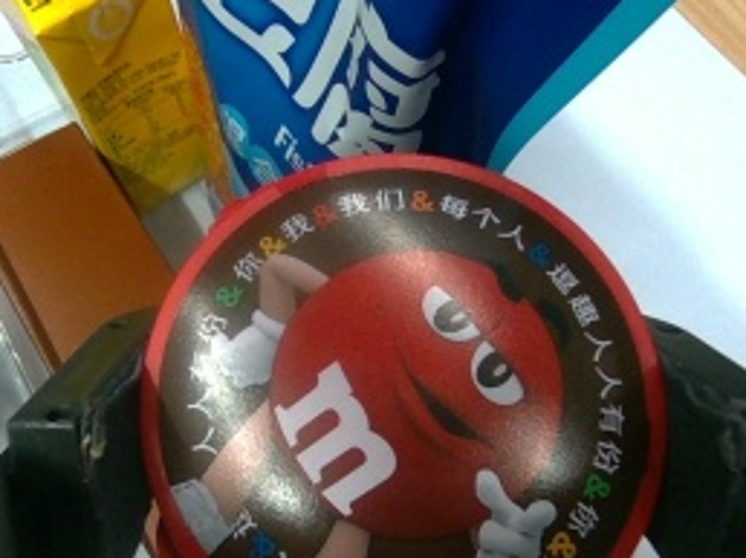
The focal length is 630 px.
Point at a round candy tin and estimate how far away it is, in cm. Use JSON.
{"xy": [403, 429], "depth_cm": 8.0}
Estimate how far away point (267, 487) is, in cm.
7.9
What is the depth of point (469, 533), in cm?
7.8
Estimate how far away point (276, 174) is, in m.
0.16
